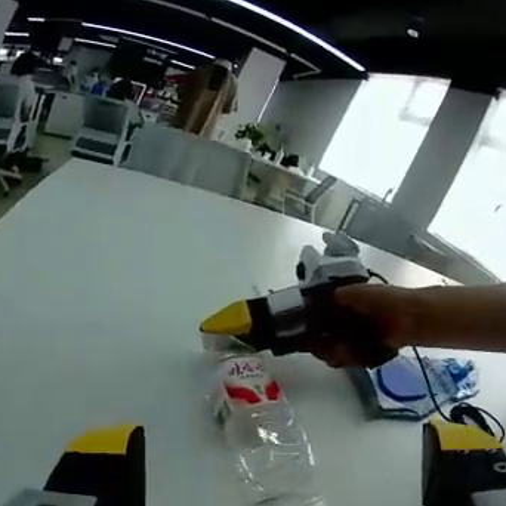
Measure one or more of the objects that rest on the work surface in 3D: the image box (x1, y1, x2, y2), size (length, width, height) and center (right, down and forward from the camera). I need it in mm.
- clear plastic bottle: [210, 351, 314, 502], [123, 45, 56], [-1, 141, 222] mm

